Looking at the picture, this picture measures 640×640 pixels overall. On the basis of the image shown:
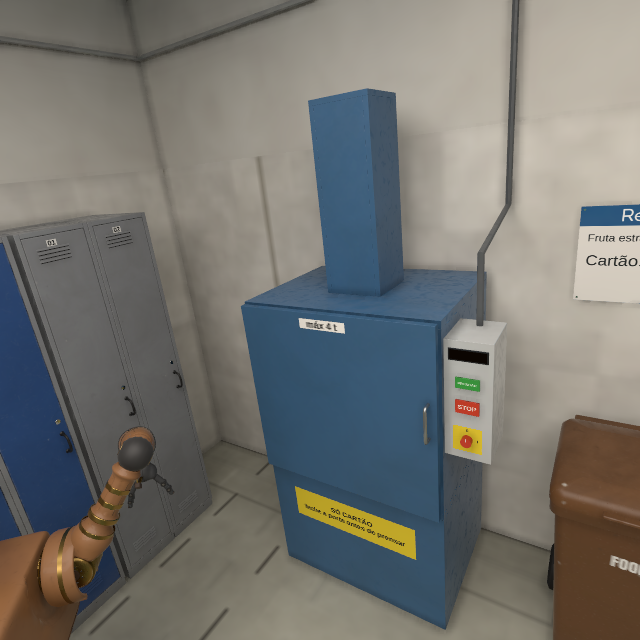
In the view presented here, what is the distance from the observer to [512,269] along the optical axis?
5.980 ft

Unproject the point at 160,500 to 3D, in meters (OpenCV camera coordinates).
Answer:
(-0.872, 0.987, 2.392)

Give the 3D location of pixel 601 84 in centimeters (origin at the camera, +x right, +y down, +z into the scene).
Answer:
(94.7, -79.2, 147.2)

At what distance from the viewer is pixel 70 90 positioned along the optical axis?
7.315ft

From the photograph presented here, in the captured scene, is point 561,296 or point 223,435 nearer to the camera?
point 561,296

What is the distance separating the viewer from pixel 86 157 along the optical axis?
2.329 meters

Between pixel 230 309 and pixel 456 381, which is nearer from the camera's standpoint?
pixel 456 381

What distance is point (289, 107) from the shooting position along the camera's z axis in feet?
6.950

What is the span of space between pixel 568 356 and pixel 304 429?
1148 millimetres

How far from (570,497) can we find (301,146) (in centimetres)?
183.9

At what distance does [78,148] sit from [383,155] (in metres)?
1.671

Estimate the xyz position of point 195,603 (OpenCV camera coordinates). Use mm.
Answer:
(-603, 1374, 2120)

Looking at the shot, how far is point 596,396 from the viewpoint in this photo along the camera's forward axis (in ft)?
5.962

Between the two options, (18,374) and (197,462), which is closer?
(18,374)

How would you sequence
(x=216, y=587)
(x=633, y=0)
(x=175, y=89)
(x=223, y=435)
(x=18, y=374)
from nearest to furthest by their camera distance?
(x=633, y=0) < (x=18, y=374) < (x=216, y=587) < (x=175, y=89) < (x=223, y=435)

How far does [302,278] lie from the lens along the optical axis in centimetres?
211.2

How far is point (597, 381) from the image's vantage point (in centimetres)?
179.5

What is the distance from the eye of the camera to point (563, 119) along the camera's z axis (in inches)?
61.32

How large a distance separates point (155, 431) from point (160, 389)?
8.83 inches

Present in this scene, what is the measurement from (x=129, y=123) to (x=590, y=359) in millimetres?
2651

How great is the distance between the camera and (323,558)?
2.169 meters

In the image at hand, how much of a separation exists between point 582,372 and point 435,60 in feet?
4.567

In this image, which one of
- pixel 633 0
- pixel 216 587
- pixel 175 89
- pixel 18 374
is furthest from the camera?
pixel 175 89
